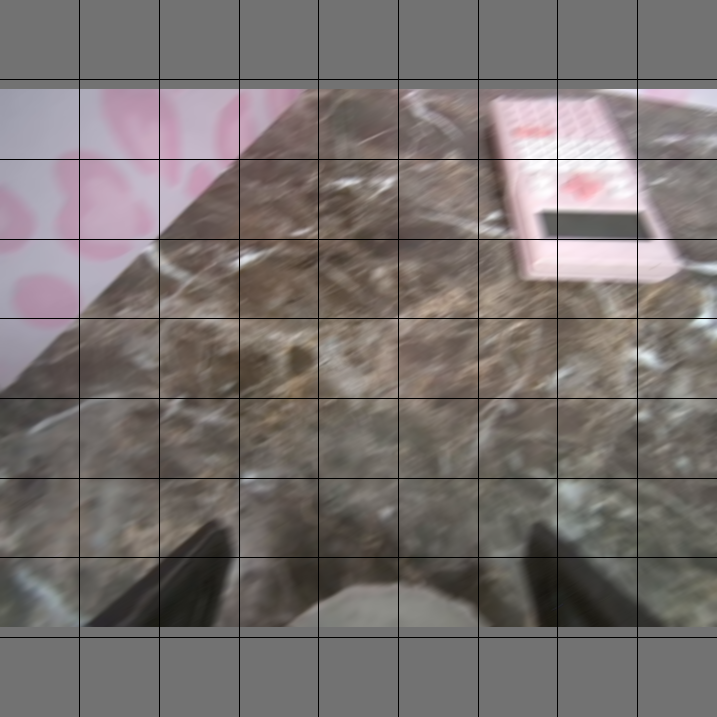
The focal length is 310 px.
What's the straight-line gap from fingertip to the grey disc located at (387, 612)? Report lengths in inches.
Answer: 1.4 inches.
